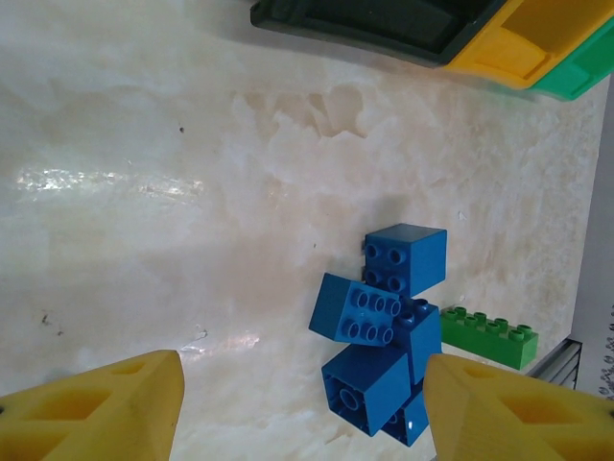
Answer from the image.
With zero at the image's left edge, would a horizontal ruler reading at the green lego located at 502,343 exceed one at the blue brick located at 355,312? yes
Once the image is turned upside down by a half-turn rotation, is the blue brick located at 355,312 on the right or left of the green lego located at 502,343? right
